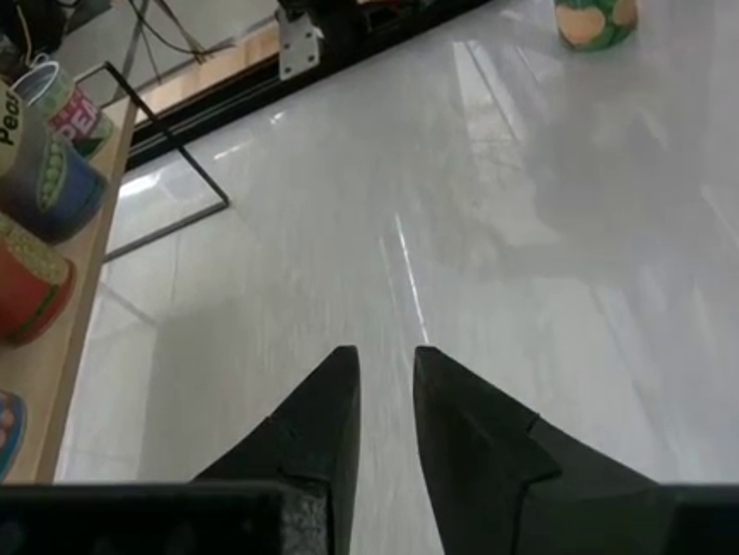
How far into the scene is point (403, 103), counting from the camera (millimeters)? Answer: Around 541 mm.
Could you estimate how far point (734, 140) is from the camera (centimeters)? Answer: Around 37.9 cm.
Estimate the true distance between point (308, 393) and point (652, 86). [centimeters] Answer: Around 44.8 cm.
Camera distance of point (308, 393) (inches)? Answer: Around 3.2 in.
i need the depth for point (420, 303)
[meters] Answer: Around 0.404 m.
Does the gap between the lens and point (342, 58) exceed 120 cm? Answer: Nope.
